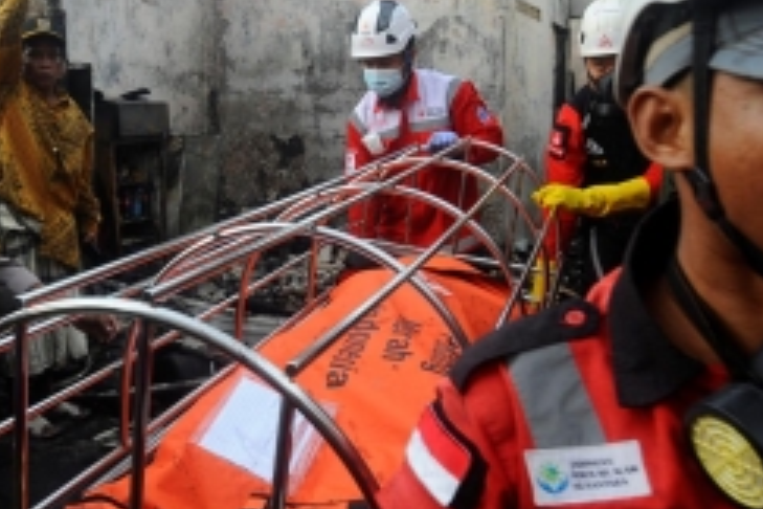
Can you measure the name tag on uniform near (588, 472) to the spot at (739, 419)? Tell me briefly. About 4.2 inches apart.
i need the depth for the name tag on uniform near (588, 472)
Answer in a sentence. I'd say 28.7 inches.
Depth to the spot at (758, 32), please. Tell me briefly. Estimated at 26.5 inches.
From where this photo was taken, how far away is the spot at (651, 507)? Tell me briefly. Somewhere near 27.9 inches.
